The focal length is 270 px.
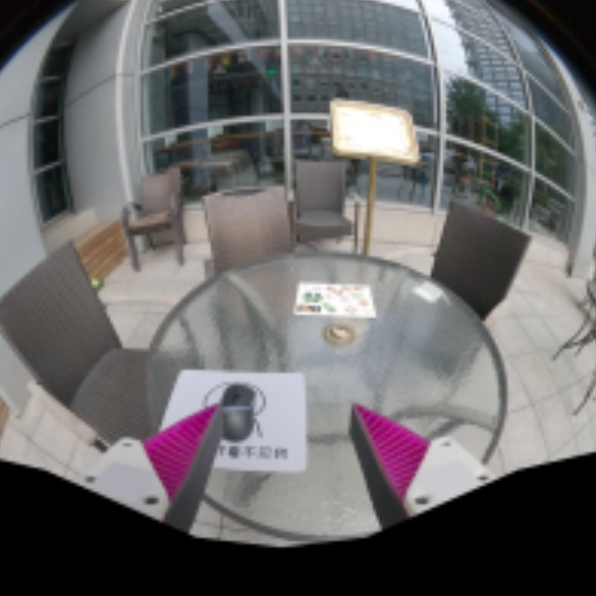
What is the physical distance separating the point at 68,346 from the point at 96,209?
2.768 m

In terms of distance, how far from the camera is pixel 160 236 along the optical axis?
3.102 meters

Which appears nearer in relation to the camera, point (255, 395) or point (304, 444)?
point (304, 444)

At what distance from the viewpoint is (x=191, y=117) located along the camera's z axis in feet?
8.022

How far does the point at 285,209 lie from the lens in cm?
154.7

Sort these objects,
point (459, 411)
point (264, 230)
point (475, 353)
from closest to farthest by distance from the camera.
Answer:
point (459, 411) → point (475, 353) → point (264, 230)

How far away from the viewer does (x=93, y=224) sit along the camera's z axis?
2597mm

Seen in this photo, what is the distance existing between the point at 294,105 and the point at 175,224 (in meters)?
1.794

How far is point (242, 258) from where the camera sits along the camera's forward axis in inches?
60.35

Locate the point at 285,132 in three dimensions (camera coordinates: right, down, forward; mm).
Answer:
(-102, -1728, 2413)

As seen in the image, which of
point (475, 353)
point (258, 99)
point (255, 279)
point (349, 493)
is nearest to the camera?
point (349, 493)

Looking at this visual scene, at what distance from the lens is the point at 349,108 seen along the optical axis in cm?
105.1

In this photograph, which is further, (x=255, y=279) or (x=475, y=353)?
(x=255, y=279)

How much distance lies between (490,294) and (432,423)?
1033 mm

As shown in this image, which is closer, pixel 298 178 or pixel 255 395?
pixel 255 395

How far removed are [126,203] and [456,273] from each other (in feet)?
10.767

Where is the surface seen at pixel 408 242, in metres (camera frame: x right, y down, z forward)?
(1.342, -0.670, 3.016)

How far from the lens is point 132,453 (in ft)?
0.260

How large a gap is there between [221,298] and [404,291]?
1.830 feet

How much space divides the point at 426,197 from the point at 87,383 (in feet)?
11.932

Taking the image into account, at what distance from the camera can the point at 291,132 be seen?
248.1 centimetres

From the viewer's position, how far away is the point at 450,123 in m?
2.257

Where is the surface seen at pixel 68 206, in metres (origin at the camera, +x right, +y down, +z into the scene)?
(-3.536, -1.483, 2.782)
